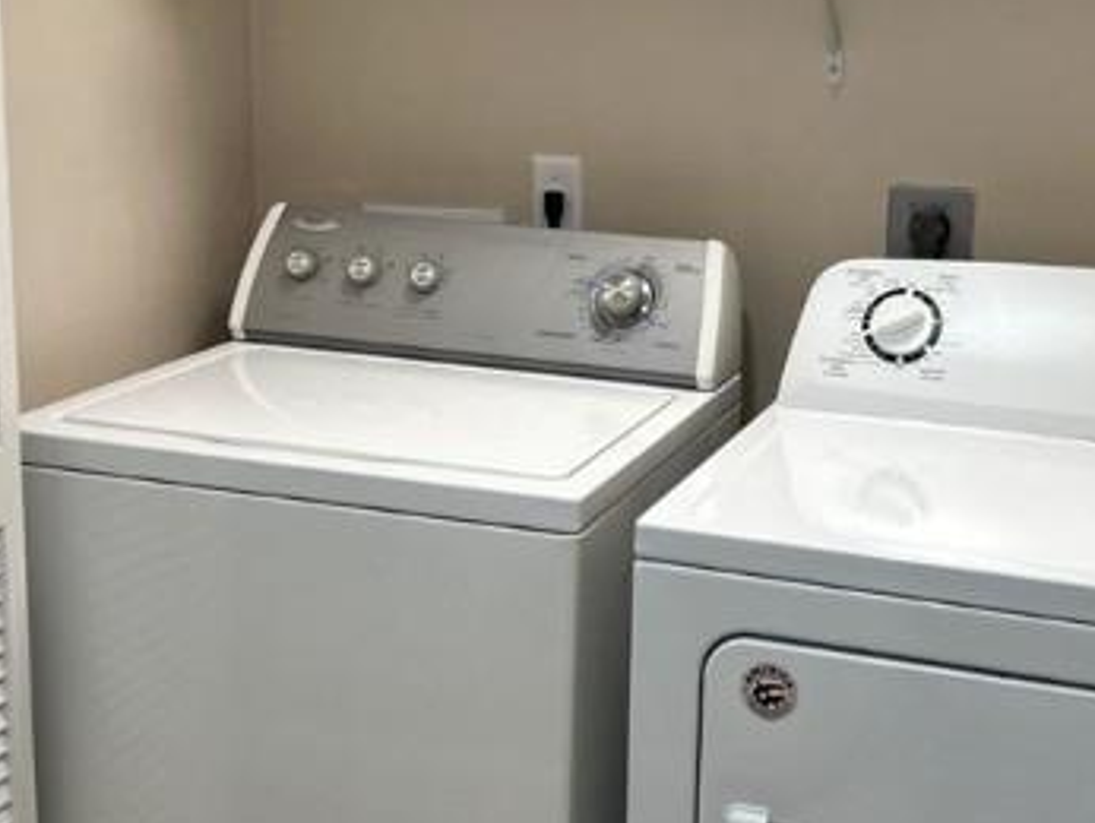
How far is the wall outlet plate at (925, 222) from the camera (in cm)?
239.8
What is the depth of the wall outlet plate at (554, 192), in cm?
256.4
